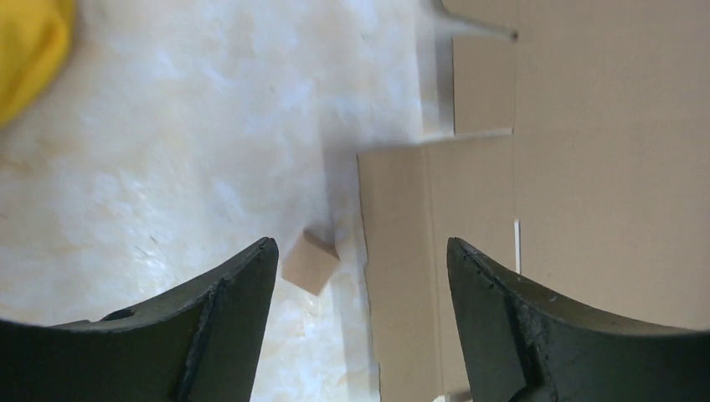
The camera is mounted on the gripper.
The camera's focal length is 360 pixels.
How much more must the gripper move forward for its fingers to be level with the tiny cardboard scrap at pixel [311, 261], in centimetres?
Answer: 2.7
how far is the yellow cloth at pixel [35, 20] away from the gripper tips
(Unit: centimetres)
Answer: 17.7
Relative to the gripper, how far over to the left or right is the tiny cardboard scrap at pixel [311, 261], in centimetres? Positive means left.
Answer: +2.8
